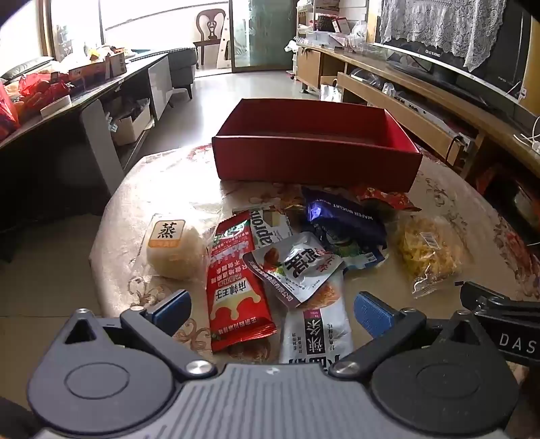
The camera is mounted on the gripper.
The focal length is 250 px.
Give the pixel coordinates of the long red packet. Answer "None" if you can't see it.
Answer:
(236, 287)
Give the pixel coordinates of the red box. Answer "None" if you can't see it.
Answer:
(314, 149)
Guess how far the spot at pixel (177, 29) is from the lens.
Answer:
245.9 centimetres
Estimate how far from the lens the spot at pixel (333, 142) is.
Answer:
28.9 centimetres
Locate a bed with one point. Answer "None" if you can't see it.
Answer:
None
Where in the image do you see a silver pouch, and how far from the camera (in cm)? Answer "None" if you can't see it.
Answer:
(297, 267), 22.3 centimetres
